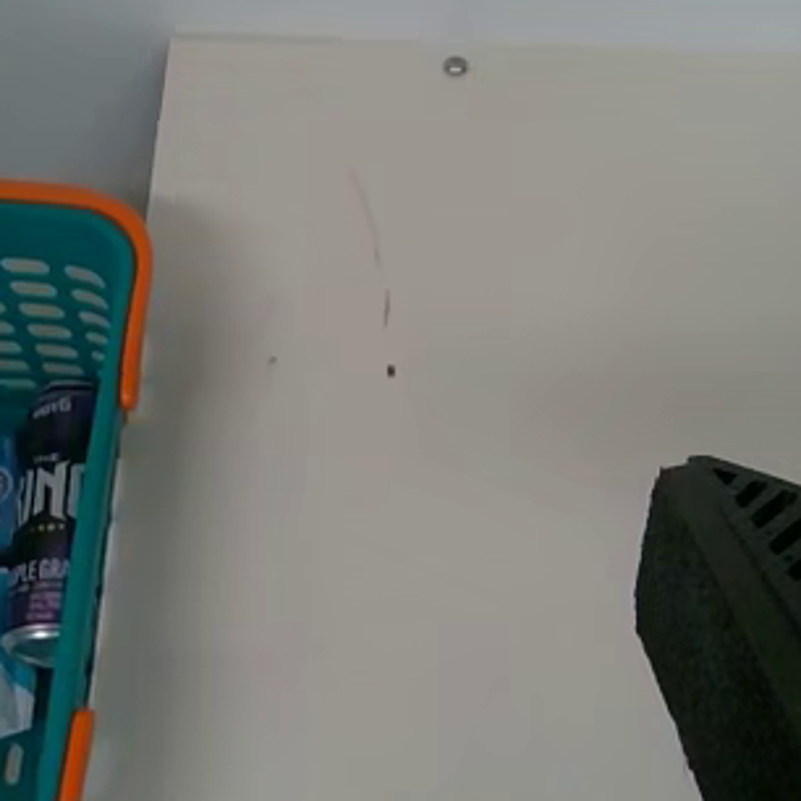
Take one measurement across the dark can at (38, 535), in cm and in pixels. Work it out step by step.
True size ≈ 15.8 cm
Edges: (20, 657), (61, 383)
Apparent size = √((61 - 20)² + (657 - 383)²) = 277 px
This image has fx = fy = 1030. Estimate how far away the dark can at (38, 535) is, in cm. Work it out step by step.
Distance from the camera = focal length · true size / apparent size = 1030 · 15.8 / 277 = 58.8 cm
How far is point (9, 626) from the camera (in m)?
0.527
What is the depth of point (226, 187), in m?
0.556
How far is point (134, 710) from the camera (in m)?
0.428
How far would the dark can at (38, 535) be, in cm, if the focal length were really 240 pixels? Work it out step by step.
Distance from the camera = focal length · true size / apparent size = 240 · 15.8 / 277 = 13.7 cm
